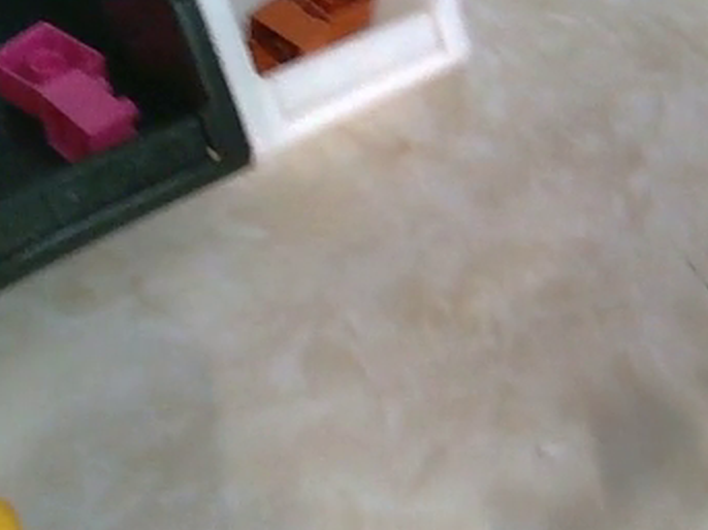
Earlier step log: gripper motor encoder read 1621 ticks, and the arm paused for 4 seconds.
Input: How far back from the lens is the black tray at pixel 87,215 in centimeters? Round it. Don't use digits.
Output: Twenty-nine centimetres.
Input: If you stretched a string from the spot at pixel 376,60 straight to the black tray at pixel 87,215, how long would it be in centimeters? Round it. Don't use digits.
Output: Fourteen centimetres.
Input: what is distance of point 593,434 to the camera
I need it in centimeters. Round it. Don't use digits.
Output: Thirty centimetres.
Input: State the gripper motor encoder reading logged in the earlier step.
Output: 1621 ticks
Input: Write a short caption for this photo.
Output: Colorful plastic pieces sit in two neighboring trays on a mottled beige surface.
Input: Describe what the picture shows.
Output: A slightly blurry view of a mottled beige surface shows a dark tray holding a pink piece beside a white tray holding an orange piece, with a bit of something yellow at the bottom left corner.
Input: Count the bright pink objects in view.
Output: There is one bright pink object.
